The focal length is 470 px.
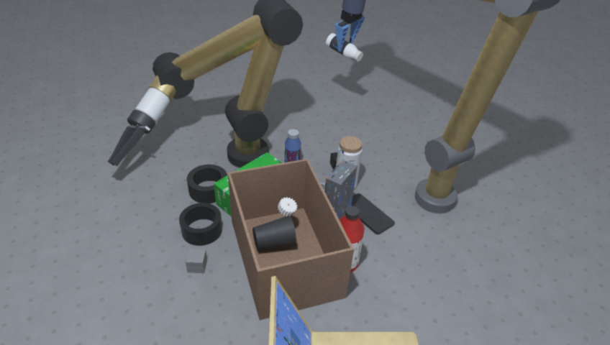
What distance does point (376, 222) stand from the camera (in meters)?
1.238

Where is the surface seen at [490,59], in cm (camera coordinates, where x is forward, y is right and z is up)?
(97.7, 38.3, 23.4)

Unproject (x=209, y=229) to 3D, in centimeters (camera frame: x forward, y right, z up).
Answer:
(114.1, -23.0, -13.8)

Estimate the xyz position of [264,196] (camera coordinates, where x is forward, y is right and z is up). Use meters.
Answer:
(1.198, -0.103, -0.061)

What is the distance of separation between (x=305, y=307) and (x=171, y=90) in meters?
0.697

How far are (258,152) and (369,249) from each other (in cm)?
44.4

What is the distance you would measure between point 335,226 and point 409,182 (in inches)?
16.87

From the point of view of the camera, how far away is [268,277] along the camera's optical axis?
0.928 metres

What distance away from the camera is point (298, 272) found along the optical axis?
948 mm

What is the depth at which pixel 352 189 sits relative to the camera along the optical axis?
1.203m

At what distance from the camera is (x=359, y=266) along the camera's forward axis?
1.137m

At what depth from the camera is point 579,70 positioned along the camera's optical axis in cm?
194.9

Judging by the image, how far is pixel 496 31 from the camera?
942 mm

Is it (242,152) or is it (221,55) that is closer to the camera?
(221,55)

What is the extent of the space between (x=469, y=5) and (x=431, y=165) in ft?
5.181

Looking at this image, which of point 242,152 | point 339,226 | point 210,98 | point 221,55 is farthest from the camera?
point 210,98

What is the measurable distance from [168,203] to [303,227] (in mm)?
371

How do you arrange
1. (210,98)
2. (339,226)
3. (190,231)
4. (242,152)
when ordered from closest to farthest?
(339,226), (190,231), (242,152), (210,98)

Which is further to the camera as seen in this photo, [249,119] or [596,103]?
[596,103]

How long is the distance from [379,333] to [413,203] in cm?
43.0

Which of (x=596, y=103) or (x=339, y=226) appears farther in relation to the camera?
(x=596, y=103)

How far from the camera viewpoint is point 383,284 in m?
1.101

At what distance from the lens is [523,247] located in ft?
3.952
